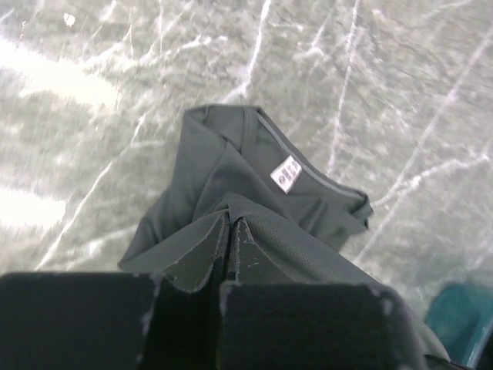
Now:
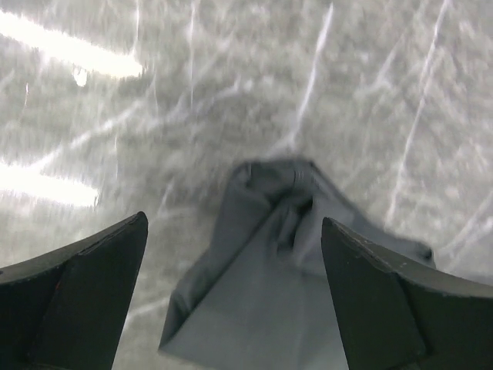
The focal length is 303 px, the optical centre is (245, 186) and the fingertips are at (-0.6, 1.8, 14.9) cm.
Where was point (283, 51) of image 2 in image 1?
[234, 15]
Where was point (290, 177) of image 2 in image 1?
[239, 117]
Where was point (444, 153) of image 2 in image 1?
[371, 113]
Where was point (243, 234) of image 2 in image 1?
[199, 165]
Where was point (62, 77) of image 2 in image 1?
[53, 18]
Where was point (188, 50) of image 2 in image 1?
[158, 6]
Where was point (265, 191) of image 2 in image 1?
[219, 128]
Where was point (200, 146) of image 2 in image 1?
[168, 88]
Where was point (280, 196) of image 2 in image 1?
[231, 133]
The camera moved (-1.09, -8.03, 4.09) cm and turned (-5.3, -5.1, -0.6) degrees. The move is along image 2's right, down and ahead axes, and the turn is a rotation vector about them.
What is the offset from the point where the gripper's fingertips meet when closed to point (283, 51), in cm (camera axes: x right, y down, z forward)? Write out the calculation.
In image 1: (234, 15)
Lens distortion: small
With the camera's turn undone = (234, 15) rotated by (5.3, 5.1, 0.6) degrees = (263, -24)
Disparity in y = -24 - 51 = -75 px
Pixels from centre = -24 - 186 = -210 px
Depth = (focal length * move down - pixels from centre * move ahead) / disparity = (303 * (-8.03) - (-210) * 4.09) / (-75) = (-2433.09 - (-858.9)) / (-75) = -1574.19 / (-75) = 21.0 cm
Right of the camera = (x - centre x) * depth / focal length = (283 - 245) * 21.0 / 303 = 2.6 cm
Down from the camera = (y - centre y) * depth / focal length = (51 - 186) * 21.0 / 303 = -9.4 cm
From the fingertips = (right, down, depth) - fingertips = (2.6, -9.4, 21.0) - (-0.6, 1.8, 14.9) = (3.2, -11.2, 6.1) cm
Would closing now pinch that exact spot? no
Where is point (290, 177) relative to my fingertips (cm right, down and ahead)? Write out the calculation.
In image 1: (239, 117)
Lens distortion: small
With the camera's turn undone = (239, 117) rotated by (5.3, 5.1, 0.6) degrees = (267, 87)
Disparity in y = 87 - 177 = -90 px
Pixels from centre = 87 - 186 = -99 px
Depth = (focal length * move down - pixels from centre * move ahead) / disparity = (303 * (-8.03) - (-99) * 4.09) / (-90) = (-2433.09 - (-404.91)) / (-90) = -2028.18 / (-90) = 22.5 cm
Right of the camera = (x - centre x) * depth / focal length = (290 - 245) * 22.5 / 303 = 3.3 cm
Down from the camera = (y - centre y) * depth / focal length = (177 - 186) * 22.5 / 303 = -0.7 cm
From the fingertips = (right, down, depth) - fingertips = (3.3, -0.7, 22.5) - (-0.6, 1.8, 14.9) = (3.9, -2.5, 7.6) cm
Would closing now pinch that exact spot? no
